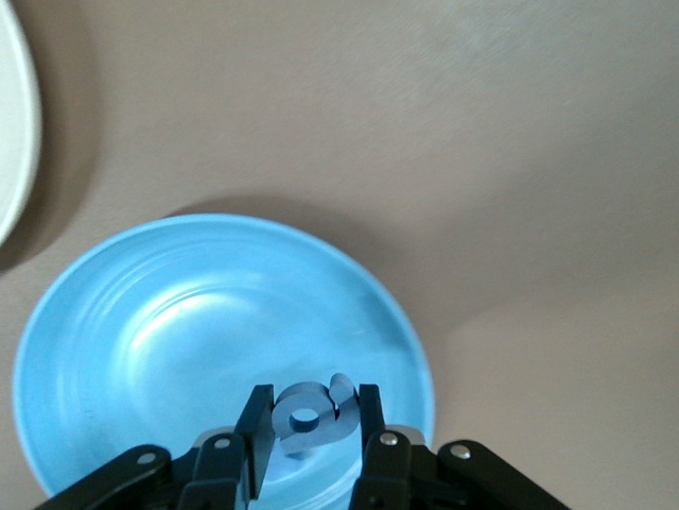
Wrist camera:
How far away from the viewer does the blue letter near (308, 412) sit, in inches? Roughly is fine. 6 in.
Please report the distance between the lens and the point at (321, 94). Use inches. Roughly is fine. 7 in.
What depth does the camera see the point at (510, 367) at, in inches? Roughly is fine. 9 in.
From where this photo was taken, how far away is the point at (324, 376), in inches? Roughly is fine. 8 in.
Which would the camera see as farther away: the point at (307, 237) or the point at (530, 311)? The point at (530, 311).
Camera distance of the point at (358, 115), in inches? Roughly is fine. 7 in.
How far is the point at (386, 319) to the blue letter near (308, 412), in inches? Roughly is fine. 2 in.
